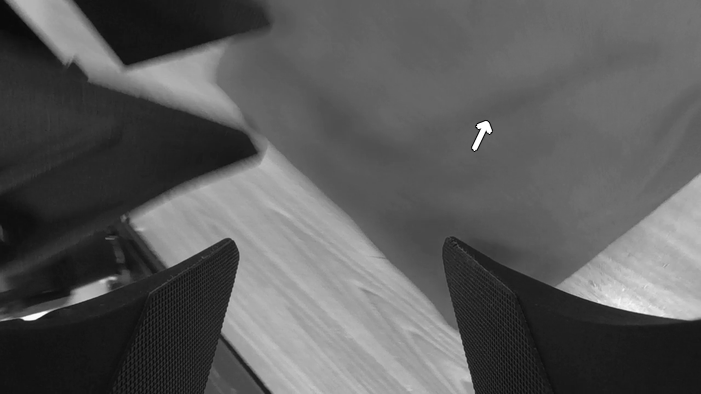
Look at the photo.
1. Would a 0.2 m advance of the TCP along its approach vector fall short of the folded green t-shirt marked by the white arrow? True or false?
false
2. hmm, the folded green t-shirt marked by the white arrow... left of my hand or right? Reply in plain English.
I'd say right.
